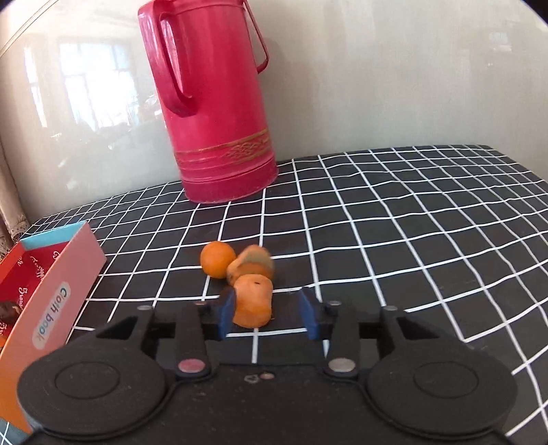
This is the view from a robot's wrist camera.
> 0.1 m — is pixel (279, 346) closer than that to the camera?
No.
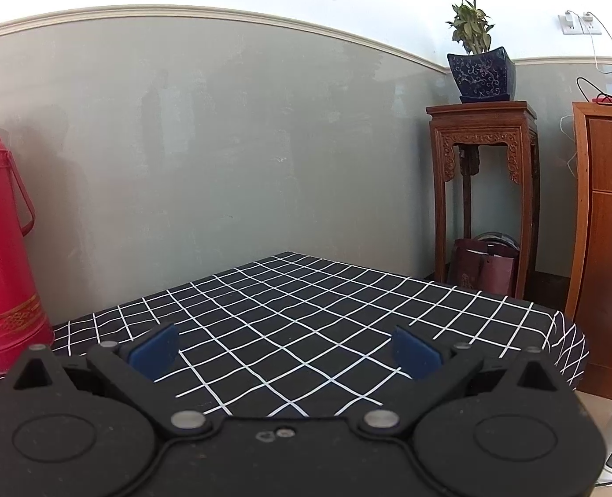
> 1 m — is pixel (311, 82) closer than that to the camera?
Yes.
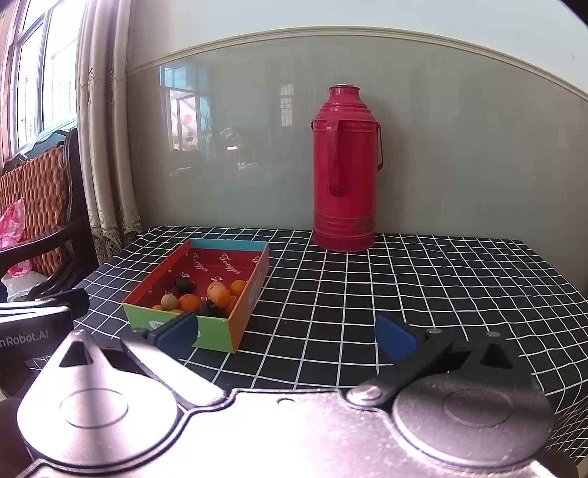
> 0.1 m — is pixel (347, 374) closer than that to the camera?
No.
